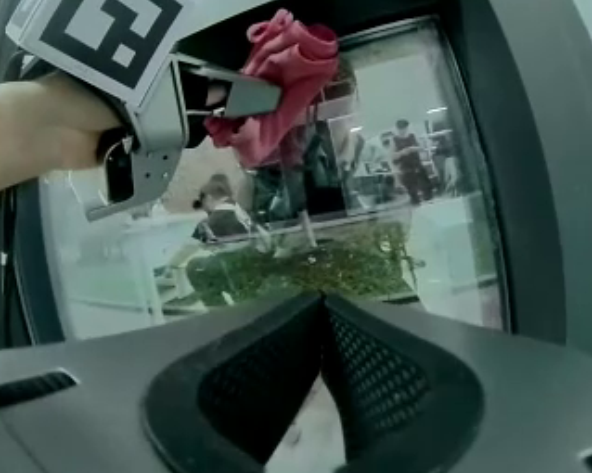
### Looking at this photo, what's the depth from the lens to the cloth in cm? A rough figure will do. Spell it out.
twenty centimetres

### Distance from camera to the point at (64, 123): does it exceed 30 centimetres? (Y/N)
N

